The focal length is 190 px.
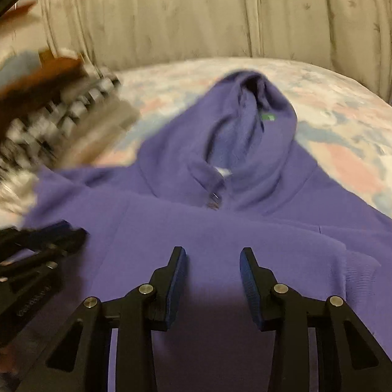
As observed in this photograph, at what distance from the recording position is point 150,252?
6.01 inches

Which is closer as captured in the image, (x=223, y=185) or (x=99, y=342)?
(x=99, y=342)

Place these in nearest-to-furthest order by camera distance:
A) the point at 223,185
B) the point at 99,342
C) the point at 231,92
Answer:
the point at 99,342 < the point at 223,185 < the point at 231,92

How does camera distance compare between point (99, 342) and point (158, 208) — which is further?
point (158, 208)

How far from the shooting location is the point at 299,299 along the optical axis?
0.211 ft

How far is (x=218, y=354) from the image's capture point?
0.095 metres

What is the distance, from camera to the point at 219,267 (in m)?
0.137

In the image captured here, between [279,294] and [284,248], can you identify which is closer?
[279,294]

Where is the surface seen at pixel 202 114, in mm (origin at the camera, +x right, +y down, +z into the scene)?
(10, -128, 277)

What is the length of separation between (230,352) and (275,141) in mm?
246

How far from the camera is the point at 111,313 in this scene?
65 mm

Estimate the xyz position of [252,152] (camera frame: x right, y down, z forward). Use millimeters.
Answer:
(70, -54, 225)

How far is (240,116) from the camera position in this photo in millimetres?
268

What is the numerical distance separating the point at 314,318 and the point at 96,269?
0.559 ft

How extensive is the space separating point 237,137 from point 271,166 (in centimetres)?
6.8

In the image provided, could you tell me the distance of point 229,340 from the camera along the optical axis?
100mm

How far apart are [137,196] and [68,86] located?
0.271 m

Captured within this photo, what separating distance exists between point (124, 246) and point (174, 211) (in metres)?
0.057

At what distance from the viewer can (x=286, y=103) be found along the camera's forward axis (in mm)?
309

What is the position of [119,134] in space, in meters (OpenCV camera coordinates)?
(-0.156, -0.126, 0.350)

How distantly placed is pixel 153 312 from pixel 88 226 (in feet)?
0.489

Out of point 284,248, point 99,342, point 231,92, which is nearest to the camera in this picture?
point 99,342

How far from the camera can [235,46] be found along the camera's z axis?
2.859ft
